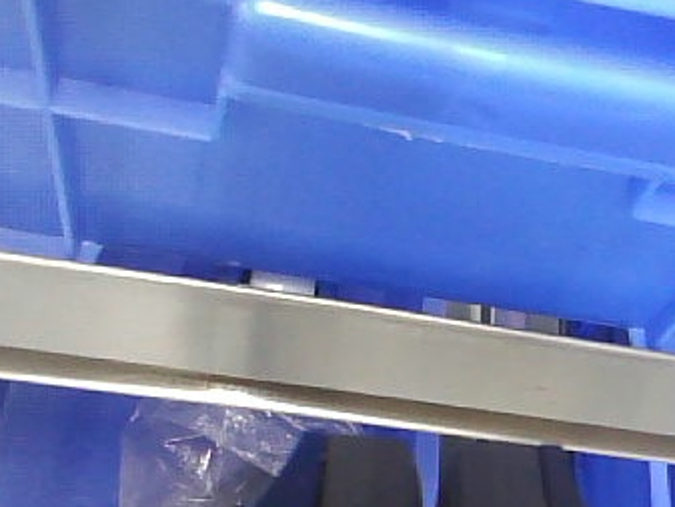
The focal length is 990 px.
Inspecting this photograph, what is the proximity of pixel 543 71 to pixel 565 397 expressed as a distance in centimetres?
12.3

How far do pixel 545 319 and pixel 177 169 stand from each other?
14.5 centimetres

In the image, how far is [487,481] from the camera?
10.6cm

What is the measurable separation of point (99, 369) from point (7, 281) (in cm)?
4.7

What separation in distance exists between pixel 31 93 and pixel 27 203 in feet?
0.20

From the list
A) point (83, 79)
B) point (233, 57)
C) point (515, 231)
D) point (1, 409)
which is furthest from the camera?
point (1, 409)

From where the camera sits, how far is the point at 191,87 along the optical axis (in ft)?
0.81

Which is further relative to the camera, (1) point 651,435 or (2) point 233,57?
(1) point 651,435

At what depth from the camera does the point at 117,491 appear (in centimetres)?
78.6

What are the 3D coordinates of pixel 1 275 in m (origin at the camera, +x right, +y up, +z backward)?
(-0.101, -0.007, -0.308)

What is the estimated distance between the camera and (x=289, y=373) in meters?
0.33

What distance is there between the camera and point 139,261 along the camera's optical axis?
0.33 m

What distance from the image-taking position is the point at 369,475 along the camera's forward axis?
0.347 feet

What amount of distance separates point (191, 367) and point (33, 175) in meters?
0.09

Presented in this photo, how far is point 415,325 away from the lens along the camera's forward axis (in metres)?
0.32

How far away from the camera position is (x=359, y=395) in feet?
1.08

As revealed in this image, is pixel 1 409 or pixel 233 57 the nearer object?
pixel 233 57

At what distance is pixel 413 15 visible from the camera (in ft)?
0.67

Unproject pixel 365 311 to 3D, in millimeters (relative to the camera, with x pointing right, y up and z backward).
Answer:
(9, -19, -317)

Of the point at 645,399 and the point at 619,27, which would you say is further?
the point at 645,399

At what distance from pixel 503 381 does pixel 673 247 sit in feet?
0.21

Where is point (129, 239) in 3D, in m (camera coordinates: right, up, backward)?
(-0.065, 0.004, -0.315)

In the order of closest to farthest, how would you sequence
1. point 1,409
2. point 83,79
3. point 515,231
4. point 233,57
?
point 233,57, point 83,79, point 515,231, point 1,409
